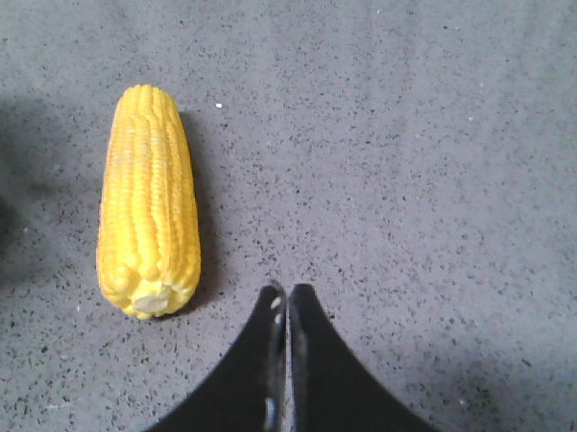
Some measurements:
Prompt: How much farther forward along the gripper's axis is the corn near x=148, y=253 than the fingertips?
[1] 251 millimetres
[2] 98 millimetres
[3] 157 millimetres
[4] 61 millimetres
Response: [2] 98 millimetres

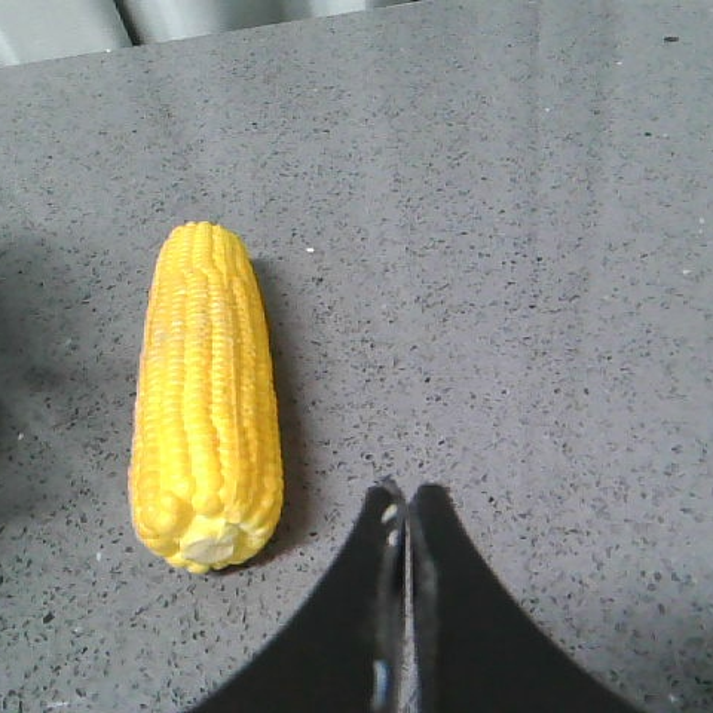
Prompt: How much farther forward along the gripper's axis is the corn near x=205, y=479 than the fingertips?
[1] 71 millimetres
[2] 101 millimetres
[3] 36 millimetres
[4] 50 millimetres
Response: [2] 101 millimetres

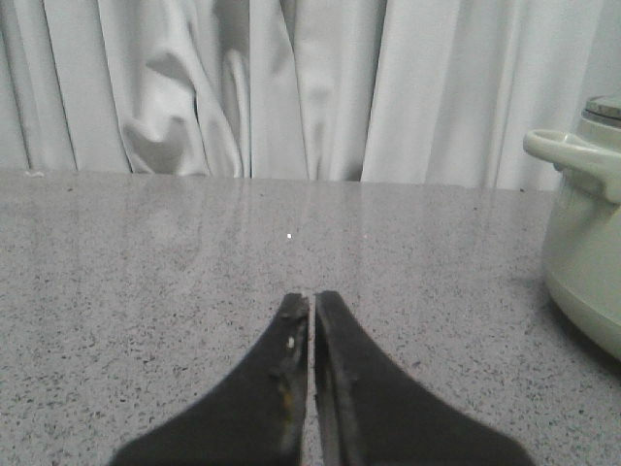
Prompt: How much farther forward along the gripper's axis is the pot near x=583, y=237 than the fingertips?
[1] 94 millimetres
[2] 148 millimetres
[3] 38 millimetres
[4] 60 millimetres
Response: [2] 148 millimetres

